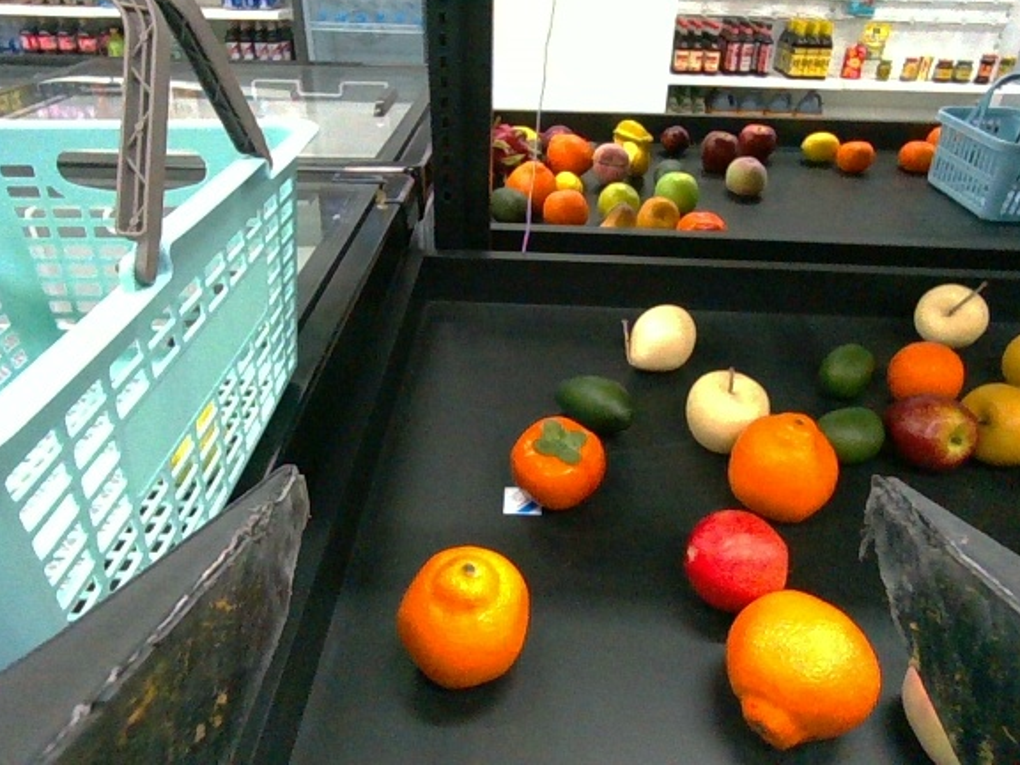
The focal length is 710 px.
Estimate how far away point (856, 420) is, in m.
0.72
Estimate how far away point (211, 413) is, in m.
0.39
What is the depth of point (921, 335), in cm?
92.7
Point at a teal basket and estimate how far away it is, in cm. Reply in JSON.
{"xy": [82, 376], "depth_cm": 23.8}
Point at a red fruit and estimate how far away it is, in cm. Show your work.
Position in the image: (735, 558)
Edge pixels: (689, 581), (779, 534)
Apparent span = √((779 - 689)² + (581 - 534)²) = 102 px
Actual span ≈ 8.0 cm
Distance from the camera = focal length · actual span / apparent span = 710 · 8.0 / 102 = 55.7 cm
